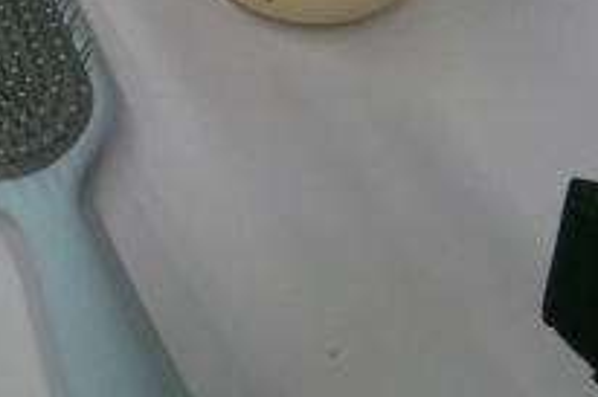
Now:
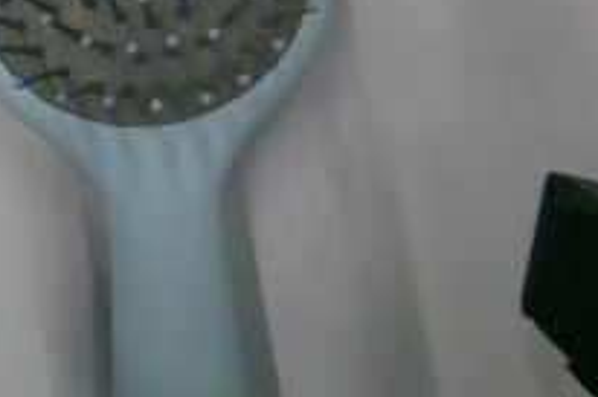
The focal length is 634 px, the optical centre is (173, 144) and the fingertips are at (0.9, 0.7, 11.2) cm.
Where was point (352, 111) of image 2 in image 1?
[138, 181]
